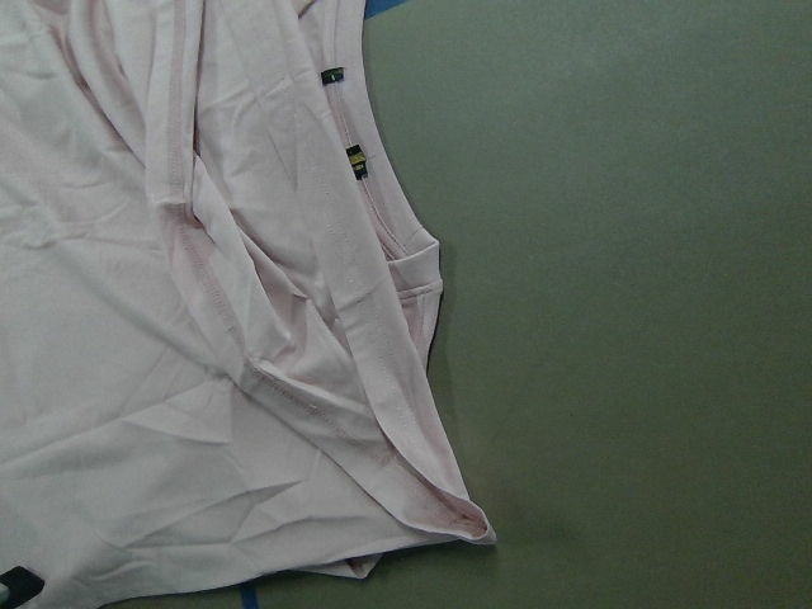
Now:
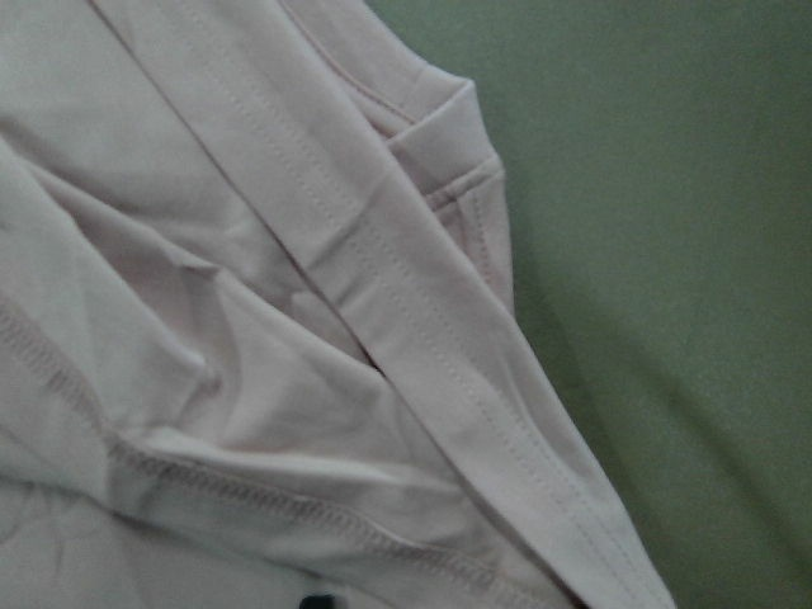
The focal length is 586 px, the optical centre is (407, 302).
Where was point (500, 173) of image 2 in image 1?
[439, 289]
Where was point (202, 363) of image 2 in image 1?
[289, 338]
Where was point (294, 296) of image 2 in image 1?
[335, 319]
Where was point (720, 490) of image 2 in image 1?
[498, 468]
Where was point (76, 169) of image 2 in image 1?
[260, 239]
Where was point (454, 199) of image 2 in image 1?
[415, 296]
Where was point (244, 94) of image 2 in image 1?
[336, 223]
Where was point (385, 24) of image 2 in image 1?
[405, 205]
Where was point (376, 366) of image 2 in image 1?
[355, 362]
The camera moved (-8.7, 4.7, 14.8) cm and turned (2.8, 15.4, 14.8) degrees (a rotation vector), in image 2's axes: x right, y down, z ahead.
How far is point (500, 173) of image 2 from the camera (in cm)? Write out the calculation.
Match in image 1: (439, 289)
Lens distortion: small
With the camera's turn undone = (439, 289) rotated by (-2.8, -15.4, -14.8) degrees = (281, 330)
Disparity in x = 281 - 500 = -219 px
Pixels from centre = 281 - 407 = -126 px
Depth = (focal length * move right - pixels from centre * move ahead) / disparity = (586 * (-8.7) - (-126) * 14.8) / (-219) = (-5098.2 - (-1864.8)) / (-219) = -3233.4 / (-219) = 14.8 cm
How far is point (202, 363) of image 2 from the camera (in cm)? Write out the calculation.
Match in image 1: (289, 338)
Lens distortion: small
With the camera's turn undone = (289, 338) rotated by (-2.8, -15.4, -14.8) degrees = (131, 425)
Disparity in x = 131 - 202 = -71 px
Pixels from centre = 131 - 407 = -276 px
Depth = (focal length * move right - pixels from centre * move ahead) / disparity = (586 * (-8.7) - (-276) * 14.8) / (-71) = (-5098.2 - (-4084.8)) / (-71) = -1013.4 / (-71) = 14.3 cm
